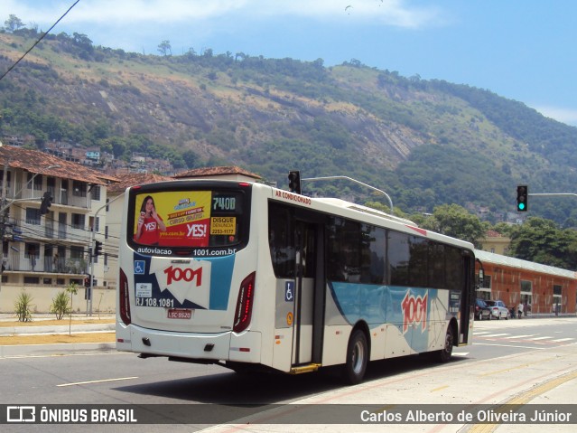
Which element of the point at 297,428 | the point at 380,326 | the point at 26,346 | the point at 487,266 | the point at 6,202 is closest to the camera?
the point at 297,428

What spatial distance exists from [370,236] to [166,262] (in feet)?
16.2

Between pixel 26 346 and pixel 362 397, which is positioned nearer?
pixel 362 397

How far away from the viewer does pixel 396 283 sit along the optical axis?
1700 centimetres

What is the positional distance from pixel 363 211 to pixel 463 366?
19.2 feet

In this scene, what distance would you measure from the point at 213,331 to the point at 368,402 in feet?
8.94

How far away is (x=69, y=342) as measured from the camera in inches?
893

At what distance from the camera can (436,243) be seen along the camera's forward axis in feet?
64.5

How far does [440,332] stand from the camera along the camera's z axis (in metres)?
20.2

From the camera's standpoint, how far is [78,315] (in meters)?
55.6

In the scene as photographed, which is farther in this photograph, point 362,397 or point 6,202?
point 6,202

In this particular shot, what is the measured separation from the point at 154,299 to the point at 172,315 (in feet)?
1.42

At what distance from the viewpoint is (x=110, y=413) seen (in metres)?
10.7

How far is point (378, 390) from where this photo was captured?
13.8 meters

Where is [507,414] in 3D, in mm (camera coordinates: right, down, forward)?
(3149, 2850, 11342)

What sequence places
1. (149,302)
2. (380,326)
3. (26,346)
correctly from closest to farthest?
(149,302) → (380,326) → (26,346)

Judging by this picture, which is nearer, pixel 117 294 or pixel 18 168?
pixel 117 294

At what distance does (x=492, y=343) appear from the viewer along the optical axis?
105ft

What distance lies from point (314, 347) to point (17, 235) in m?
56.9

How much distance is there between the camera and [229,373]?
639 inches

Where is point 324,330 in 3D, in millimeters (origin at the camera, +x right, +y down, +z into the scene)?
(624, 1965, 13593)

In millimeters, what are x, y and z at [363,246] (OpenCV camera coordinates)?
(1463, 582, 15366)

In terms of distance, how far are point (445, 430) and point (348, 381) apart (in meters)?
4.79
